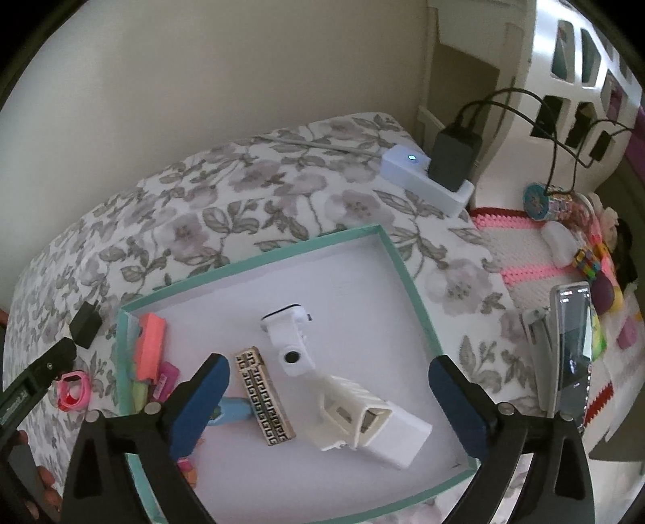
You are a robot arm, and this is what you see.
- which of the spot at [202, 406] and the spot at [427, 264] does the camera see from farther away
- the spot at [427, 264]
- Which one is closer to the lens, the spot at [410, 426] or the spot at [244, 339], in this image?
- the spot at [410, 426]
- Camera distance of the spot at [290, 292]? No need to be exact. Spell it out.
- twenty-two centimetres
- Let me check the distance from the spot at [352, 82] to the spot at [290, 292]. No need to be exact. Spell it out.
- forty centimetres
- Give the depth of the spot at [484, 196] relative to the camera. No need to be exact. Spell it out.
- twenty-six centimetres
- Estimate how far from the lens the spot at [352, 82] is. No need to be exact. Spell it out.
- thirty-four centimetres
